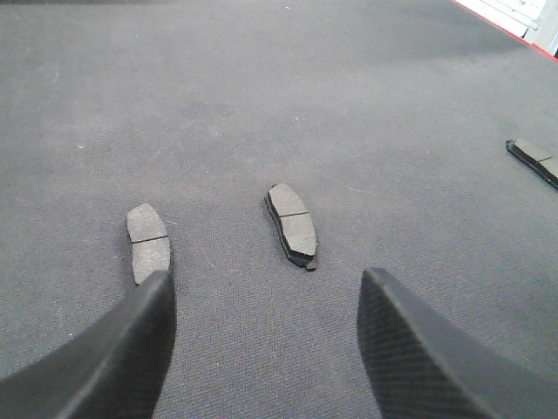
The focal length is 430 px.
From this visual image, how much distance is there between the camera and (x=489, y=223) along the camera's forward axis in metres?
0.48

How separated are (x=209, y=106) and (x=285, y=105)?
108 millimetres

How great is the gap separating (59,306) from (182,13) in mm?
635

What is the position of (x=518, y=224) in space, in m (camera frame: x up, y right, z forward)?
(-0.038, 0.283, 0.488)

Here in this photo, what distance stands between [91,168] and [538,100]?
2.305 ft

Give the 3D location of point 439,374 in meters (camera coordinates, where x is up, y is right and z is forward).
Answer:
(-0.032, 0.030, 0.075)

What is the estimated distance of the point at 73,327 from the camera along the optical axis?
0.34 m

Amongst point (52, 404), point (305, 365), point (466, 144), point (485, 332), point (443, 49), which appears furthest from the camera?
point (443, 49)

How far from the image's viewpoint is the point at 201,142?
529 millimetres

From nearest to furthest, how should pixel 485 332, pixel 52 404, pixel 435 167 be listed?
pixel 52 404
pixel 485 332
pixel 435 167

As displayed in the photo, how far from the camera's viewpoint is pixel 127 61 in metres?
0.66

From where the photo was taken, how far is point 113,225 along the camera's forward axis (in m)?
0.42

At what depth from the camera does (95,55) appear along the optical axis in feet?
2.16

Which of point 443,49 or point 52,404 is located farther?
point 443,49

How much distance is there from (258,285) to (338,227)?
0.12m

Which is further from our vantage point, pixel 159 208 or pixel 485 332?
pixel 159 208

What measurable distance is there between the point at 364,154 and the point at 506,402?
502 millimetres

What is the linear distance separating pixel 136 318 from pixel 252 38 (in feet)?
2.44

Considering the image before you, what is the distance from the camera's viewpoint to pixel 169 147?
1.686 feet

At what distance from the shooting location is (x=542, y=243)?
47.1cm

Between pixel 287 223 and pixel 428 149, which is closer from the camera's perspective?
pixel 287 223

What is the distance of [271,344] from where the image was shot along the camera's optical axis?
349 mm

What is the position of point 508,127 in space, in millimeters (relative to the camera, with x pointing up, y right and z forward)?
(94, 359, 645)
